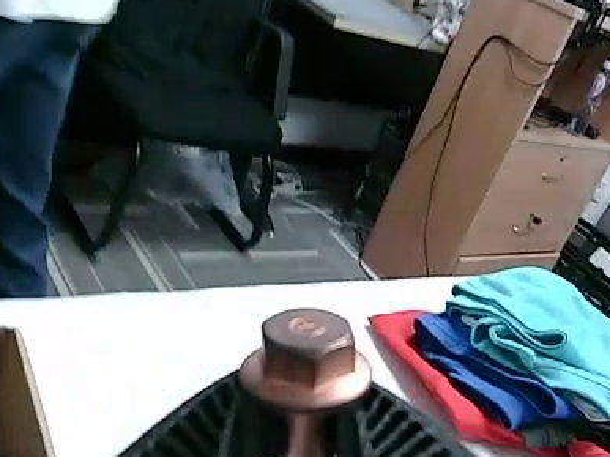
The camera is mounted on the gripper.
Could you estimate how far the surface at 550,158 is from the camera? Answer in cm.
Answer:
It's 217.2 centimeters away.
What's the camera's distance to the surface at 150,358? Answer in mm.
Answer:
Around 498 millimeters.
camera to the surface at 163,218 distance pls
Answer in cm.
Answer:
I'd estimate 227.1 centimeters.
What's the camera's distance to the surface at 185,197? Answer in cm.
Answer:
I'd estimate 243.3 centimeters.
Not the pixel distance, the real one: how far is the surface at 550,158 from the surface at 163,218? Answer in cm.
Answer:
Estimated: 121.8 centimeters.
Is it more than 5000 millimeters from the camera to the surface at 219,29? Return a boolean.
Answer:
False
